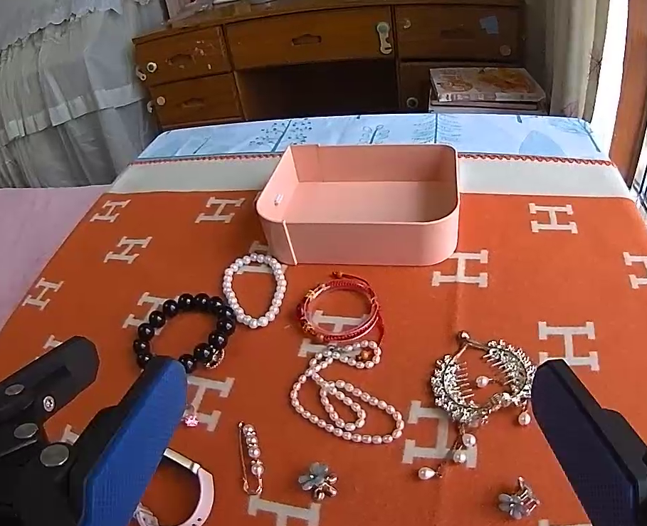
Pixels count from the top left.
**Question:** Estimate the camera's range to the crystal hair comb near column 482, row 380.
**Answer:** ~10.5 inches.

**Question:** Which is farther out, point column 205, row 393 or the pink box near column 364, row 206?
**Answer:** The pink box near column 364, row 206.

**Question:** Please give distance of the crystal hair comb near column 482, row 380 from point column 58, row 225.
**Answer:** ~32.9 inches.

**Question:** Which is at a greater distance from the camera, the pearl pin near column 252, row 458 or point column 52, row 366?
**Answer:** The pearl pin near column 252, row 458.

